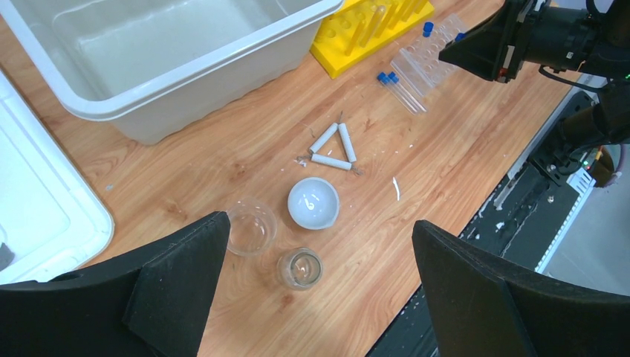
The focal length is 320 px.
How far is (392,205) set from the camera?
0.444 metres

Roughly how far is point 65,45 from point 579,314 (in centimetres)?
48.6

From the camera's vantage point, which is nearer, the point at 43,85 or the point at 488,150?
the point at 43,85

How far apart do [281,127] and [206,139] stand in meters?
0.098

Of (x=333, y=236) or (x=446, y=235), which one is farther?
(x=333, y=236)

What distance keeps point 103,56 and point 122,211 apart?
0.202m

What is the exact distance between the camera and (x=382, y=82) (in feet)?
1.590

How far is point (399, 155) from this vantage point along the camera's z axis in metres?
0.466

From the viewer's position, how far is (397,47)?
515mm

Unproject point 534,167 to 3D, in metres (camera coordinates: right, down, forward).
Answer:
(0.348, -0.023, 0.517)

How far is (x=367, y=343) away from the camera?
1.283 feet

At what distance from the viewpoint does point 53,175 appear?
0.352 meters

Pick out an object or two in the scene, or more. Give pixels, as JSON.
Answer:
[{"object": "beakers", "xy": [251, 227]}]

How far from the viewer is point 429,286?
0.408 feet

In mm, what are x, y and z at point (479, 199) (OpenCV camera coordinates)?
(238, 27, 478)

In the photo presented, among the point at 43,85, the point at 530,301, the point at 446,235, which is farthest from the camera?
the point at 43,85

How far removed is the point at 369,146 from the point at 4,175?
1.419 feet

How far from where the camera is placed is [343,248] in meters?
0.414
